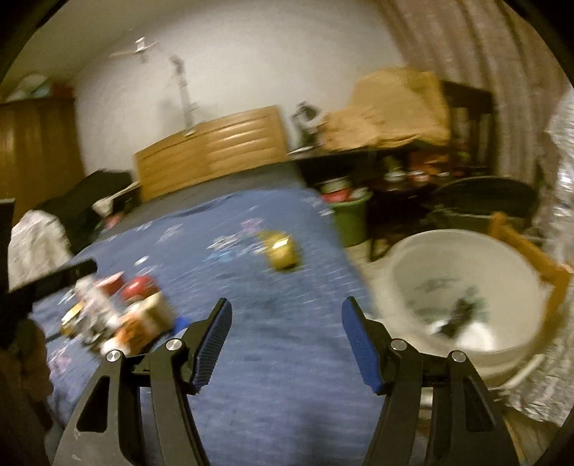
- Need depth of the surface at (417, 398) from the camera.
- 4.6cm.
- Need depth of the surface at (226, 409) from the camera.
- 15.7cm.
- Need depth of the surface at (400, 301) from the camera.
- 20.7cm.
- Need depth of the surface at (269, 423) from the camera.
- 14.3cm.
